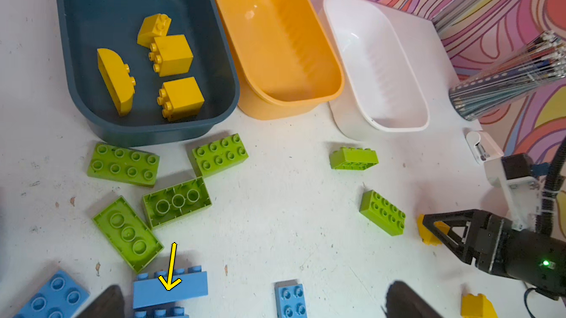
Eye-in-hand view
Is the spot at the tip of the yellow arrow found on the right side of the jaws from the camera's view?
No.
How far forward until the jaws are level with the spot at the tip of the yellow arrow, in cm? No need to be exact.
11 centimetres.
